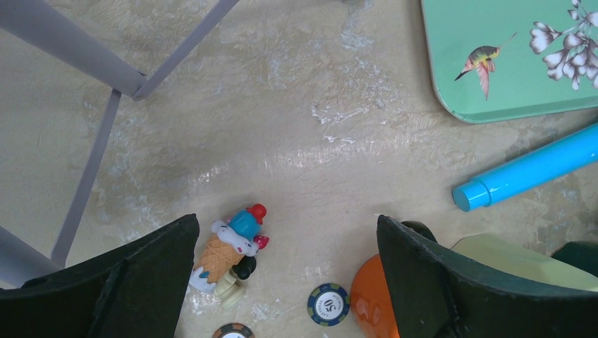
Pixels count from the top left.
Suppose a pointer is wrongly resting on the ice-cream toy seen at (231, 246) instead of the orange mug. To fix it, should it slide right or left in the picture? Right.
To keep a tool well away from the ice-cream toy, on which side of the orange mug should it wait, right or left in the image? Right.
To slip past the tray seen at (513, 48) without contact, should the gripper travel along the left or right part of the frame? Left.
